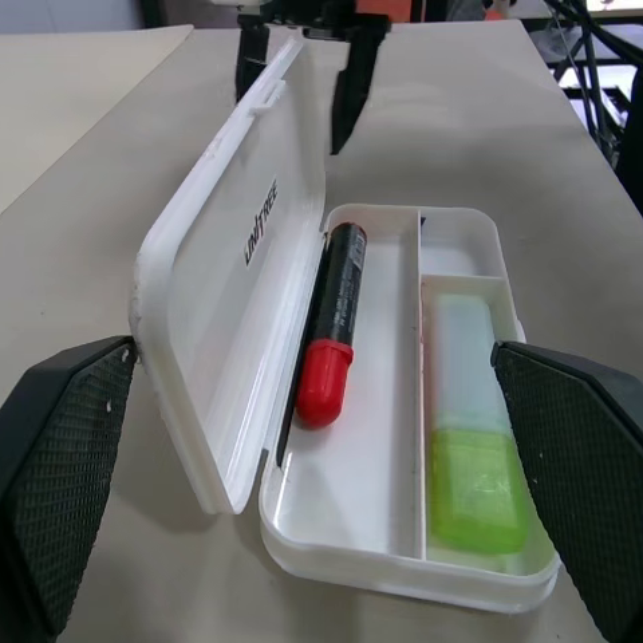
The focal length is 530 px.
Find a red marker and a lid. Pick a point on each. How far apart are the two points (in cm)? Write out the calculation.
Red marker: pixel (327, 362), depth ≈ 18.8 cm
Lid: pixel (229, 255), depth ≈ 15.1 cm
Offset across the image ≈ 4.6 cm
Depth offset = 18.8 - 15.1 = 3.7 cm
Total distance = sqrt(offset across the image^2 + depth offset^2) = sqrt(4.6^2 + 3.7^2) = 5.9 cm
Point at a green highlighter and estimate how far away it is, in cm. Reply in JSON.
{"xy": [478, 494], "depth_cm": 15.5}
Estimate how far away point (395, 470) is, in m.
0.17
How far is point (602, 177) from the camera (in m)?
0.31
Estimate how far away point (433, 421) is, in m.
0.18
